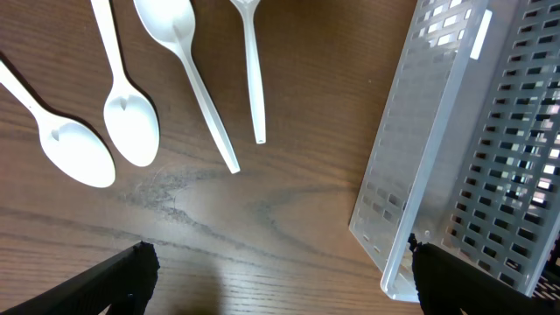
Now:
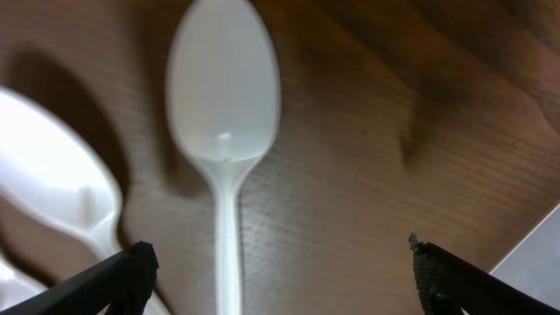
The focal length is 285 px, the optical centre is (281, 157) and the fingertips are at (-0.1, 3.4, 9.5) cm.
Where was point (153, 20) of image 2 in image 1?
out of view
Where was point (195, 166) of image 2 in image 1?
[233, 5]
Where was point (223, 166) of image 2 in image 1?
[245, 5]
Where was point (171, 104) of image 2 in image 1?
out of view
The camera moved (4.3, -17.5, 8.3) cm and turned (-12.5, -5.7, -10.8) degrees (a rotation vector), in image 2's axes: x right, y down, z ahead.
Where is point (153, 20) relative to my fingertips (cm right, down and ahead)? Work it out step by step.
In image 1: out of view, so can't triangulate
Depth ≈ 9.0 cm
Right of the camera = (x - centre x) × depth / focal length = (153 - 281) × 9.0 / 285 = -4.0 cm
Down from the camera = (y - centre y) × depth / focal length = (20 - 157) × 9.0 / 285 = -4.3 cm
From the fingertips = (right, down, depth) - fingertips = (-4.0, -4.3, 9.0) - (-0.1, 3.4, 9.5) = (-3.9, -7.7, -0.5) cm
Between the fingers? no
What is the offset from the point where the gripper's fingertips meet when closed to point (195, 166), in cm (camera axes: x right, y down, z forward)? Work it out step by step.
In image 1: (233, 5)
Lens distortion: small
With the camera's turn undone = (233, 5) rotated by (12.5, 5.7, 10.8) degrees = (296, -90)
Parallax in y = -90 - 166 = -256 px
Pixels from centre = -90 - 157 = -247 px
Depth = (focal length × move down - pixels from centre × move ahead) / parallax = (285 × (-17.5) - (-247) × 8.3) / (-256) = (-4987.5 - (-2050.1)) / (-256) = -2937.4 / (-256) = 11.5 cm
Right of the camera = (x - centre x) × depth / focal length = (195 - 281) × 11.5 / 285 = -3.5 cm
Down from the camera = (y - centre y) × depth / focal length = (166 - 157) × 11.5 / 285 = 0.4 cm
From the fingertips = (right, down, depth) - fingertips = (-3.5, 0.4, 11.5) - (-0.1, 3.4, 9.5) = (-3.4, -3.0, 2.0) cm
Between the fingers? no
